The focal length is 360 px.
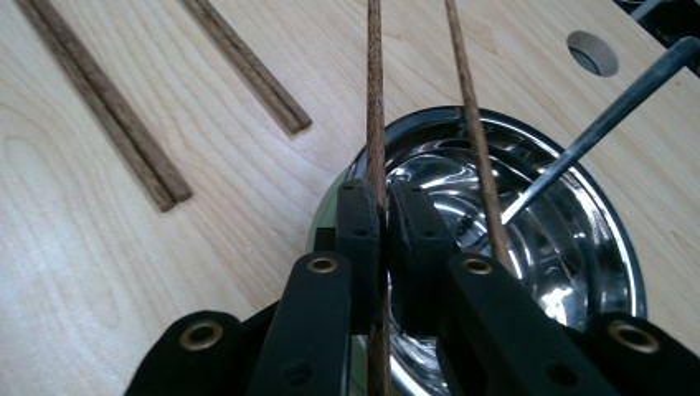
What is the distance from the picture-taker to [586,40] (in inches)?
12.20

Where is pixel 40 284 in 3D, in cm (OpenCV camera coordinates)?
(-12.8, 3.6, 14.7)

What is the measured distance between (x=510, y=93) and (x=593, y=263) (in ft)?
0.46

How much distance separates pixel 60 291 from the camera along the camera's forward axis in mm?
148

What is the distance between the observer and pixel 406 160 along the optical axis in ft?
0.55

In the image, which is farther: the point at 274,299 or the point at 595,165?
the point at 595,165

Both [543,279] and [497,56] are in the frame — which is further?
[497,56]

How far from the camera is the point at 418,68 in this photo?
0.25 metres

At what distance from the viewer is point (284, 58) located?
0.22m

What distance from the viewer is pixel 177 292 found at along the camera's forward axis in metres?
0.16

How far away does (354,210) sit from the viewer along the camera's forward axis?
0.287 feet

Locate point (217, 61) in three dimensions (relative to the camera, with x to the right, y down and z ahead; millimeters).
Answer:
(-78, -80, 210)

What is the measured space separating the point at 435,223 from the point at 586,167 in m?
0.22

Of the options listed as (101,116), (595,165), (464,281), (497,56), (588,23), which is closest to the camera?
(464,281)

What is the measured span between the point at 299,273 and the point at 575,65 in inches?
12.57

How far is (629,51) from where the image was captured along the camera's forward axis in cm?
31.8

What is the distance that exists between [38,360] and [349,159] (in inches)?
6.35

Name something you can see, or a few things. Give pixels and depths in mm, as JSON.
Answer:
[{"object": "metal utensil", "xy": [606, 119], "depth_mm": 166}]
